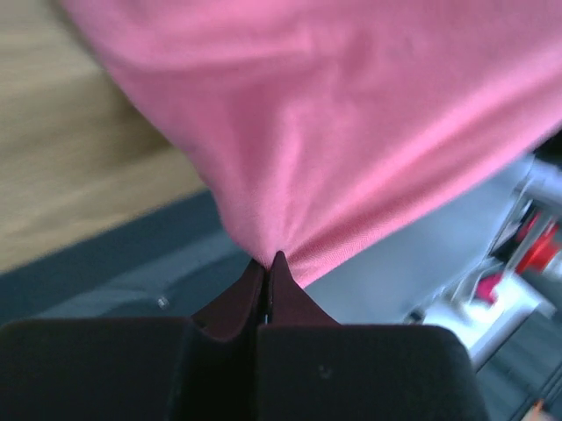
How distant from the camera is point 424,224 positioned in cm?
50.5

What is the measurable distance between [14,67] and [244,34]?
0.096m

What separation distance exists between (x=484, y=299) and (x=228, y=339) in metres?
1.409

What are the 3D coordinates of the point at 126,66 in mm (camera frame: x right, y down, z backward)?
(-69, -66, -149)

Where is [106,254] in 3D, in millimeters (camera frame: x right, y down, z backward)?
(-105, 23, -203)

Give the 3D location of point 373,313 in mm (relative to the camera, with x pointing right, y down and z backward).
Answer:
(151, 164, -574)

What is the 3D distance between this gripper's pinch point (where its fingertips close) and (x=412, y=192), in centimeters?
8.1

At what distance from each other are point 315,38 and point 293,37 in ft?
0.042

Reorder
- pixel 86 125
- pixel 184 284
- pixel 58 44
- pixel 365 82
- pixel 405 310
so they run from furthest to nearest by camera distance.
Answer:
1. pixel 405 310
2. pixel 184 284
3. pixel 365 82
4. pixel 86 125
5. pixel 58 44

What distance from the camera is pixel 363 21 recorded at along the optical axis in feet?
0.612

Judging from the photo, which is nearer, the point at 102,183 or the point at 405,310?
the point at 102,183

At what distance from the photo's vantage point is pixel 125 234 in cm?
20.3

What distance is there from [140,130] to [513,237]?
1.205 m

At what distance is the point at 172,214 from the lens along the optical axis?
0.216 metres

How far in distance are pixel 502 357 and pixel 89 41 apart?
1701mm

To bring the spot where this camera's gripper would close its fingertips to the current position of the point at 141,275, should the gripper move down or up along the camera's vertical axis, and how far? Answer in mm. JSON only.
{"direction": "down", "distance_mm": 24}

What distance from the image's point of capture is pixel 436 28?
197 mm

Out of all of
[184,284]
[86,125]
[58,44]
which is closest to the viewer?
[58,44]

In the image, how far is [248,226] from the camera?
13.9 centimetres

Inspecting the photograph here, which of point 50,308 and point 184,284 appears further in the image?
point 184,284

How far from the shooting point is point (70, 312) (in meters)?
0.210

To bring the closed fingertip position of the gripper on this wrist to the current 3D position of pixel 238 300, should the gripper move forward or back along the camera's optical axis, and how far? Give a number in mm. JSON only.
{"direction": "back", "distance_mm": 61}

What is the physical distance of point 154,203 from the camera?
204mm

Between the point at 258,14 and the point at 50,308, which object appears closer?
the point at 258,14

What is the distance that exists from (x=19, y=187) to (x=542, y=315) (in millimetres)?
1733

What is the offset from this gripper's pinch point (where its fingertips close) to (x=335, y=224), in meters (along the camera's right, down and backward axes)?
(0.030, -0.012, -0.013)

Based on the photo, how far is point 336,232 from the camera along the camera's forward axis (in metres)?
0.163
